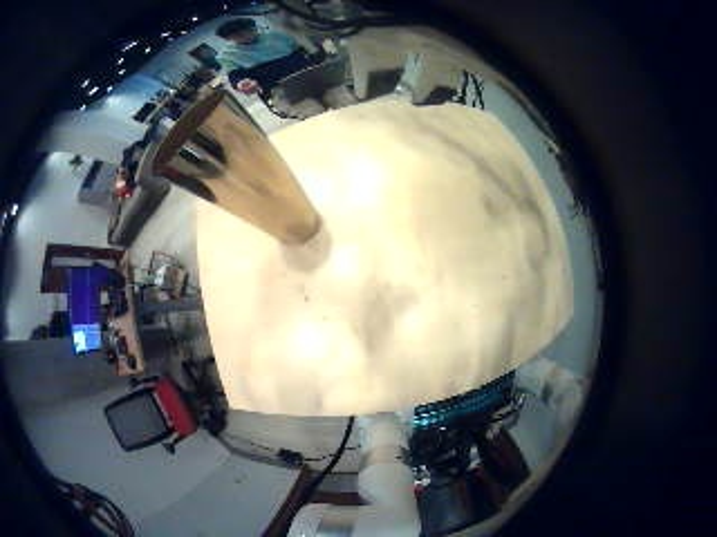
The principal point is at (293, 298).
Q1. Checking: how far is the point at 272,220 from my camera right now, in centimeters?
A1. 22.3 cm

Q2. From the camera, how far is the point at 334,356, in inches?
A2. 12.7 in

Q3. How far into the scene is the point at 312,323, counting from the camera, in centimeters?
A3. 33.7 cm

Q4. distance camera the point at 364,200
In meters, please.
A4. 0.293 m

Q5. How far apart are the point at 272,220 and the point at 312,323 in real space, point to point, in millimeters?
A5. 209 mm

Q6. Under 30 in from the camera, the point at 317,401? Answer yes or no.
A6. yes

